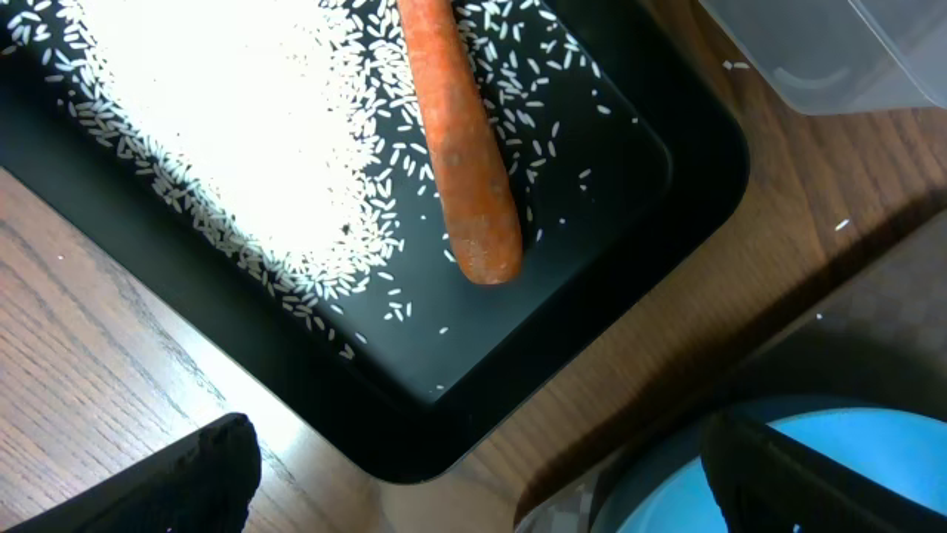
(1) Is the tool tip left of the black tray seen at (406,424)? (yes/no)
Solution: No.
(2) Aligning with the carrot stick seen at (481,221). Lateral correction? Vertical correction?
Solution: 0.2 cm right, 0.8 cm up.
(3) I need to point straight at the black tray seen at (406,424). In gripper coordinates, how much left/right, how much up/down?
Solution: 3.2 cm left, 8.8 cm down.
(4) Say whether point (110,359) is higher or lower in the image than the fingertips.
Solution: Higher.
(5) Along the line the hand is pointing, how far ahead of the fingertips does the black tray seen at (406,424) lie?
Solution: 9.5 cm.
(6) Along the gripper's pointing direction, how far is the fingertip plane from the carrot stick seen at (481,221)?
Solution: 10.0 cm.
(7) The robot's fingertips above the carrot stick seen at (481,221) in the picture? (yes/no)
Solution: No.
